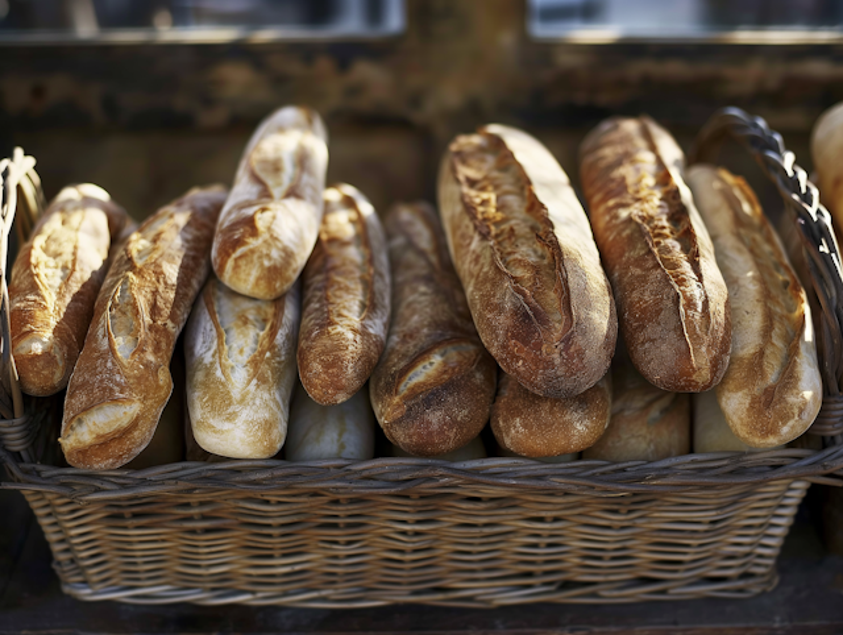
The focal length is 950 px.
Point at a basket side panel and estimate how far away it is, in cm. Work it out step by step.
Position in the image: (418, 544)
Edge pixels: (54, 550), (781, 539)
Size in the image = √((781 − 54)² + (550 − 539)²) = 727 px
Actual size ≈ 58.2 cm
Depth = focal length × actual size / size in the image = 950 × 58.2 / 727 = 76.1 cm
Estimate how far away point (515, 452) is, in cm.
71.5
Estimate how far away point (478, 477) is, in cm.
68.4
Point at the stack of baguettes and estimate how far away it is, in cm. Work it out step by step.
Position in the image: (424, 311)
Edge pixels: (16, 311), (806, 304)
Size in the image = √((806 − 16)² + (311 − 304)²) = 790 px
Actual size ≈ 61.8 cm
Depth = focal length × actual size / size in the image = 950 × 61.8 / 790 = 74.3 cm
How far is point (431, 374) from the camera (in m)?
0.724
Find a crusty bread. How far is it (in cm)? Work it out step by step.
Position in the image: (138, 332)
Edge pixels: (86, 467), (194, 190)
Size in the image = √((194 − 86)² + (467 − 190)²) = 297 px
Actual size ≈ 22.2 cm
Depth = focal length × actual size / size in the image = 950 × 22.2 / 297 = 71.0 cm
